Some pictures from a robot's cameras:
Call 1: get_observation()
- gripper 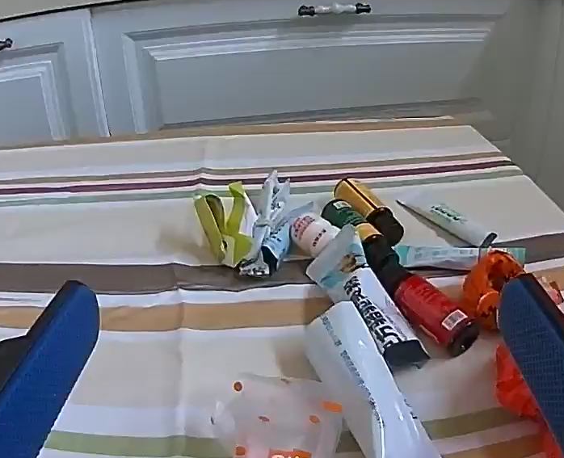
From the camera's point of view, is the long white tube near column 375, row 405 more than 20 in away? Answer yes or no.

No.

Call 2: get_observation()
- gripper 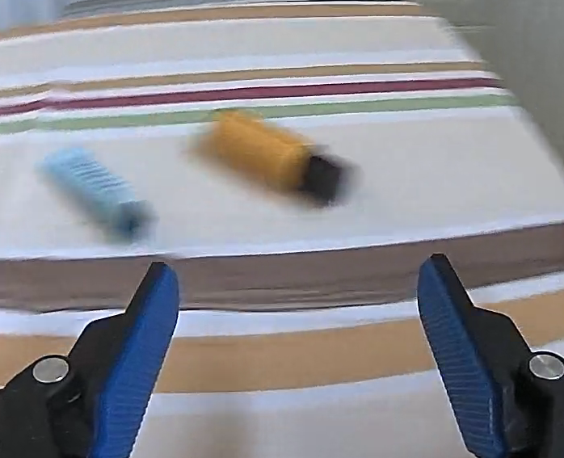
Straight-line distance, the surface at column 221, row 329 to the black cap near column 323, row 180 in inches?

3.2 in.

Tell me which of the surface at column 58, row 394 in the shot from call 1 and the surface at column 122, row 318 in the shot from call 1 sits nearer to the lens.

The surface at column 58, row 394 in the shot from call 1.

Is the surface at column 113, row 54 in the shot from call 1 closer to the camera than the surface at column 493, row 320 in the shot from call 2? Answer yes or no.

No.

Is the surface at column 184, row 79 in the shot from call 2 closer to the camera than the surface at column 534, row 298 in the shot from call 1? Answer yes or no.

No.

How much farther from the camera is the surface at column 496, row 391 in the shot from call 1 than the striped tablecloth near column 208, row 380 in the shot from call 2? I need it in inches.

2.1 in.

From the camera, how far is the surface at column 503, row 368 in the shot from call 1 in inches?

8.9 in.

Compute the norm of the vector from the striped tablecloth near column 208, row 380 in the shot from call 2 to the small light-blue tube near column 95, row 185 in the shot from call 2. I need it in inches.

4.1 in.

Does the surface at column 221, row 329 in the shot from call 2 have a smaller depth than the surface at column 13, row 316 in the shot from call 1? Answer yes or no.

Yes.

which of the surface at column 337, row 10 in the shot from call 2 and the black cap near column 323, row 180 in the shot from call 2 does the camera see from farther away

The surface at column 337, row 10 in the shot from call 2.

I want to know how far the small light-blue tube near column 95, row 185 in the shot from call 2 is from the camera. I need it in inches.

8.5 in.

